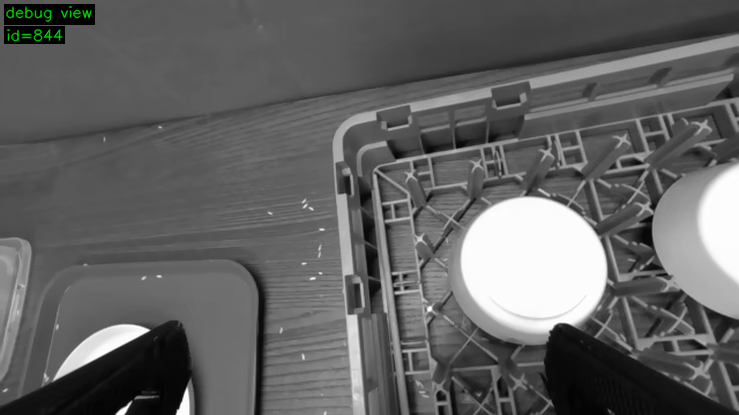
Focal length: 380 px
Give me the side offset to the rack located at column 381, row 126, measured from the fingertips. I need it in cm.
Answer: It's 1.2 cm right.
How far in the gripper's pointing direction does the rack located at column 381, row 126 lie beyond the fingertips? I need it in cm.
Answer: 26.1 cm ahead.
